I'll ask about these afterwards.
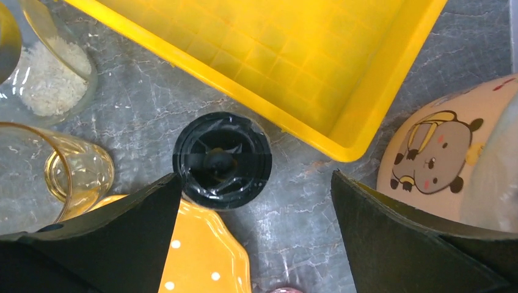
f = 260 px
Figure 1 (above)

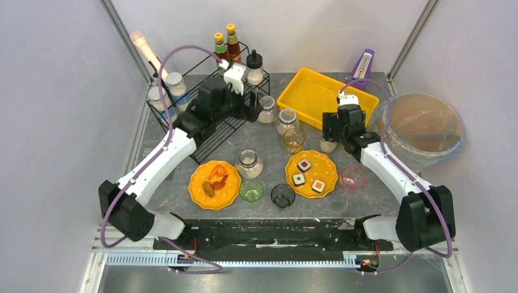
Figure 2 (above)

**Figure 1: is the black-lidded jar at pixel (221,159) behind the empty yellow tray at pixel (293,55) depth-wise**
No

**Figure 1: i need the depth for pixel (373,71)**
Approx. 26.6 cm

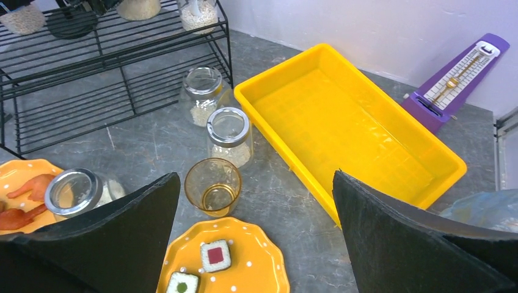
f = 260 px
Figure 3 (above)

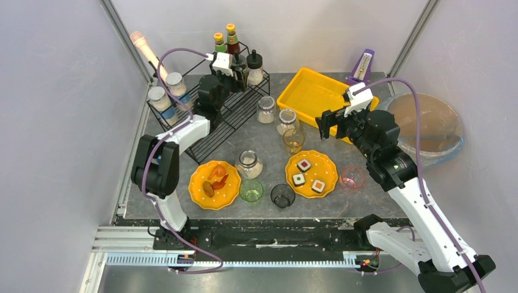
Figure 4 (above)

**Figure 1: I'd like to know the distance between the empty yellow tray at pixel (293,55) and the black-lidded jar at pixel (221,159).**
Approx. 16.7 cm

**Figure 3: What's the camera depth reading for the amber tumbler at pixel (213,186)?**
Approx. 47.1 cm

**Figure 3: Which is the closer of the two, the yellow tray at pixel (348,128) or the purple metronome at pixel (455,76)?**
The purple metronome

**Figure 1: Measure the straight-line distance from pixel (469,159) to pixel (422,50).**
Approx. 18.0 cm

